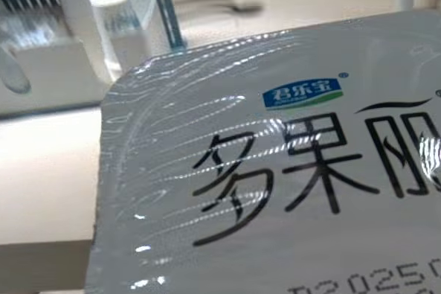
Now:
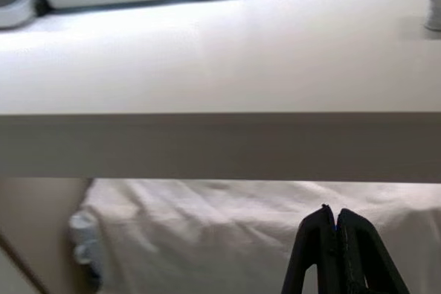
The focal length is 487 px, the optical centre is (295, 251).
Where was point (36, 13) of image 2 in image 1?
out of view
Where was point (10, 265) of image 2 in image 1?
out of view
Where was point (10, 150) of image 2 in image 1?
out of view
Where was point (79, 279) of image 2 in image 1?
out of view
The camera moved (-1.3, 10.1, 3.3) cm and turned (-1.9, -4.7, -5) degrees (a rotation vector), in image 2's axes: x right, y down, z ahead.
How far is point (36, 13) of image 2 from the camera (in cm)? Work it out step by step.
Match in image 1: out of view, so can't triangulate
Estimated depth ≈ 73.8 cm
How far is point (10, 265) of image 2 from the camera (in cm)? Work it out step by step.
Match in image 1: out of view, so can't triangulate
Estimated depth ≈ 79.5 cm
